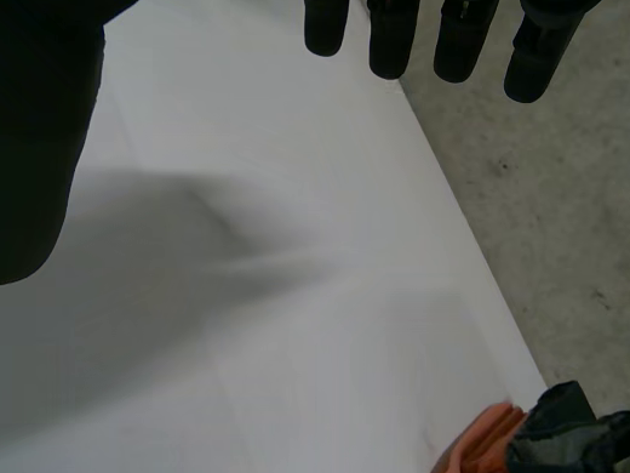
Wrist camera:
1. How much is the distance from pixel (314, 161) to pixel (90, 359)?
[A] 0.46 m
[B] 0.24 m
[B] 0.24 m
2. How much is the distance from pixel (361, 160) to pixel (330, 279)?
[A] 0.17 m
[B] 0.59 m
[C] 0.32 m
[A] 0.17 m
3. How much is the distance from pixel (238, 95) to pixel (127, 24)?
[A] 0.08 m
[B] 0.15 m
[A] 0.08 m
4. Which lies at a shorter distance from the camera: pixel (305, 125) or pixel (90, 359)?
[A] pixel (305, 125)
[B] pixel (90, 359)
[B] pixel (90, 359)
5. Which has the larger distance to the camera, pixel (330, 279) or pixel (361, 160)?
[A] pixel (330, 279)
[B] pixel (361, 160)
[B] pixel (361, 160)
6. depth of pixel (238, 95)
[A] 0.08 m
[B] 0.33 m
[C] 0.66 m
[D] 0.16 m
[B] 0.33 m
